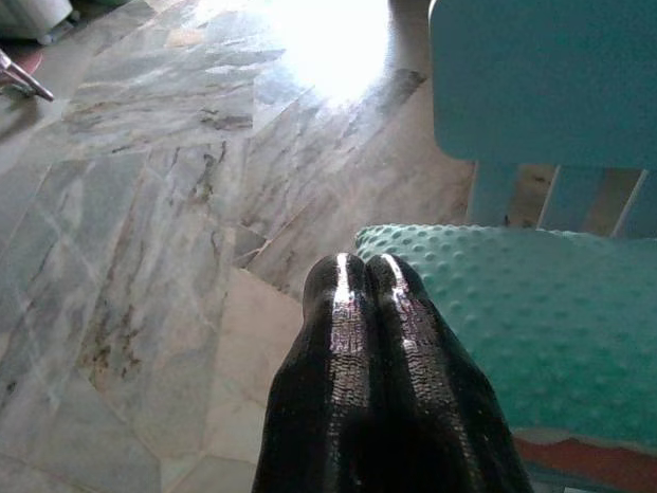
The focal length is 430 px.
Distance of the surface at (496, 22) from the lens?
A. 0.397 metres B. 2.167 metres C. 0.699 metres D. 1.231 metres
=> A. 0.397 metres
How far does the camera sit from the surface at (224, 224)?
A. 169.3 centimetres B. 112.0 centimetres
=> B. 112.0 centimetres
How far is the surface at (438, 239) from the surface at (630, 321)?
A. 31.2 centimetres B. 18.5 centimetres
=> B. 18.5 centimetres
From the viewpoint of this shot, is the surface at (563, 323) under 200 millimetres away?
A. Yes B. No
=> B. No
